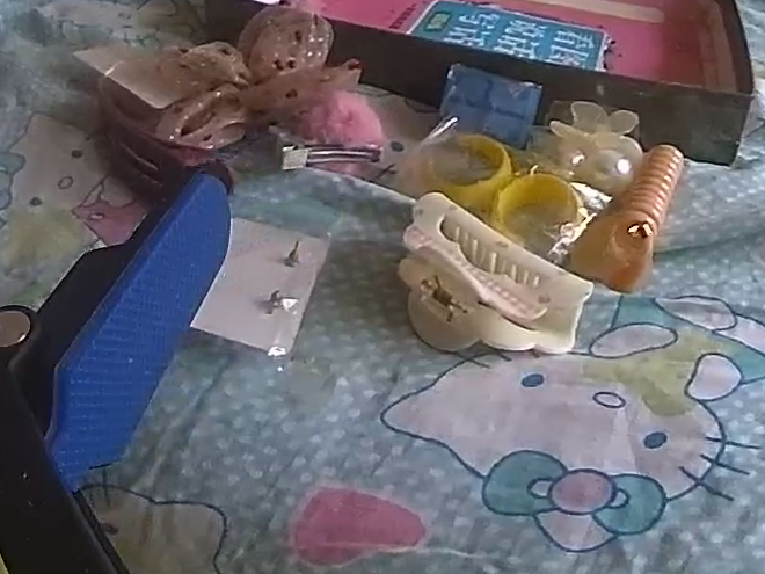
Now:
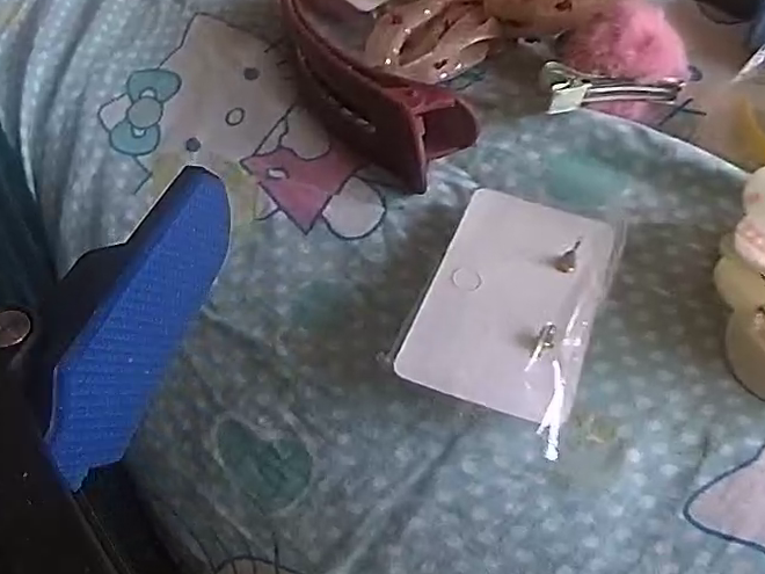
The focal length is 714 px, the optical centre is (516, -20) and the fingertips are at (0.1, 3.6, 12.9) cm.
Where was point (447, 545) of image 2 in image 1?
[218, 446]
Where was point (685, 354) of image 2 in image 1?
[380, 321]
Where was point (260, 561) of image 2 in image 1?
[94, 487]
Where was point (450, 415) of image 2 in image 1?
[215, 359]
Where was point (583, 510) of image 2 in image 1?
[309, 418]
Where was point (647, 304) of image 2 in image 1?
[352, 290]
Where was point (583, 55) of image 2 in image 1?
[306, 128]
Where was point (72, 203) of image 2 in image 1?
out of view
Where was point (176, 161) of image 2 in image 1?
[24, 212]
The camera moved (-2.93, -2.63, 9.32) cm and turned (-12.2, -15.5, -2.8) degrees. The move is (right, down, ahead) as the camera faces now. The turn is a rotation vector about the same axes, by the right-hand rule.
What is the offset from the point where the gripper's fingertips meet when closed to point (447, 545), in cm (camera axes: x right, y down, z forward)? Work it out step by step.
Match in image 1: (218, 446)
Lens distortion: significant, but it mostly cancels in the depth
Corrected for the turn = (218, 446) rotated by (12.2, 15.5, 2.8) degrees = (430, 222)
Disparity in y = 222 - 545 = -323 px
Pixels from centre = 222 - (-20) = 242 px
Depth = (focal length · move down - pixels from centre · move ahead) / disparity = (714 · (-2.63) - 242 · 9.32) / (-323) = (-1877.82 - 2255.44) / (-323) = -4133.26 / (-323) = 12.8 cm
Right of the camera ≈ -1.6 cm
Down from the camera ≈ 13.3 cm
From the fingertips = (right, down, depth) - fingertips = (-1.6, 13.3, 12.8) - (0.1, 3.6, 12.9) = (-1.7, 9.7, -0.1) cm
Would closing now pinch that exact spot? no
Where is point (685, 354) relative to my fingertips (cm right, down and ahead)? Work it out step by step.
Match in image 1: (380, 321)
Lens distortion: significant, but it mostly cancels in the depth
Corrected for the turn = (380, 321) rotated by (12.2, 15.5, 2.8) degrees = (567, 143)
Disparity in y = 143 - 354 = -211 px
Pixels from centre = 143 - (-20) = 163 px
Depth = (focal length · move down - pixels from centre · move ahead) / disparity = (714 · (-2.63) - 163 · 9.32) / (-211) = (-1877.82 - 1519.16) / (-211) = -3396.98 / (-211) = 16.1 cm
Right of the camera ≈ 4.3 cm
Down from the camera ≈ 9.6 cm
From the fingertips = (right, down, depth) - fingertips = (4.3, 9.6, 16.1) - (0.1, 3.6, 12.9) = (4.2, 6.0, 3.2) cm
Would closing now pinch that exact spot? no
